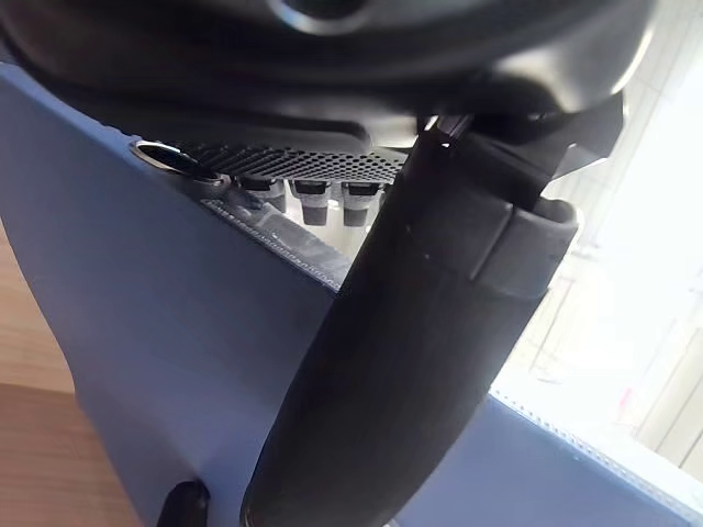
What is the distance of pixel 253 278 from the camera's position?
0.095 m

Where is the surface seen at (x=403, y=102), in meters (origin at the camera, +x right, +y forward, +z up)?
(0.005, 0.047, 0.026)

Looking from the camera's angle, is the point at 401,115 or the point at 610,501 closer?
the point at 401,115

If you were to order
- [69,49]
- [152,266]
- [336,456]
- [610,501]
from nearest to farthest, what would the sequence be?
[69,49] → [336,456] → [610,501] → [152,266]

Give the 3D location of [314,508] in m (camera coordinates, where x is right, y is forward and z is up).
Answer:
(-0.010, 0.067, -0.046)

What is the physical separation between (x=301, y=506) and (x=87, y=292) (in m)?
0.129

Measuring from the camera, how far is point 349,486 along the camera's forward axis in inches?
2.49

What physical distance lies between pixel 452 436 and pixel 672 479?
9.1 centimetres

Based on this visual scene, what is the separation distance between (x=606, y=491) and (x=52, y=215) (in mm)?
203

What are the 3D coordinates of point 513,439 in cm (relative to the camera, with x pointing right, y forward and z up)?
(4.0, 8.9, -4.2)

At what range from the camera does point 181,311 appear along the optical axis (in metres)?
0.117

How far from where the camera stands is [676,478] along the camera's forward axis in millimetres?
101

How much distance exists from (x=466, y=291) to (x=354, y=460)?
0.123 feet

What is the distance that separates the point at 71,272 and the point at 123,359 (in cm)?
4.2

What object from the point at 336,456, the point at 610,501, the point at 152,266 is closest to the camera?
the point at 336,456

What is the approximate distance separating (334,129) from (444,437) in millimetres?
57

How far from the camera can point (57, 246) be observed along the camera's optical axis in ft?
0.432

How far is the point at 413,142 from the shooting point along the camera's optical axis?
0.188 feet

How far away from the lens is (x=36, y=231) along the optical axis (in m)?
0.134

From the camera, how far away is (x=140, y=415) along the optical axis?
0.157m

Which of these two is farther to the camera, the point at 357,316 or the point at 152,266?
the point at 152,266

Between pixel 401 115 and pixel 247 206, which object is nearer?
pixel 401 115

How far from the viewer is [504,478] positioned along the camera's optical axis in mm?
93
